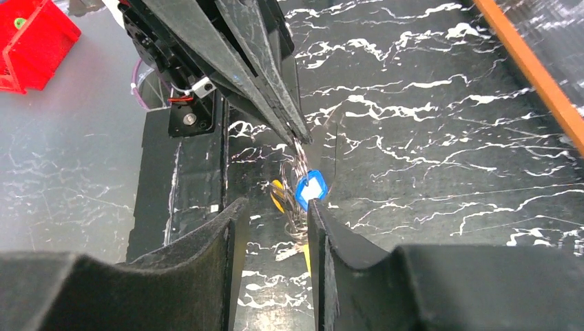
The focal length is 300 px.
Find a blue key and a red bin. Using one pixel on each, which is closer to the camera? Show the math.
Blue key: at (315, 185), depth ≈ 17.4 cm
Red bin: at (39, 32), depth ≈ 50.8 cm
Depths: 17.4 < 50.8
Closer: blue key
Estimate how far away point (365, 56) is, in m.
0.445
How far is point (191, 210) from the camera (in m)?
0.385
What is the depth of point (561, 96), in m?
0.344
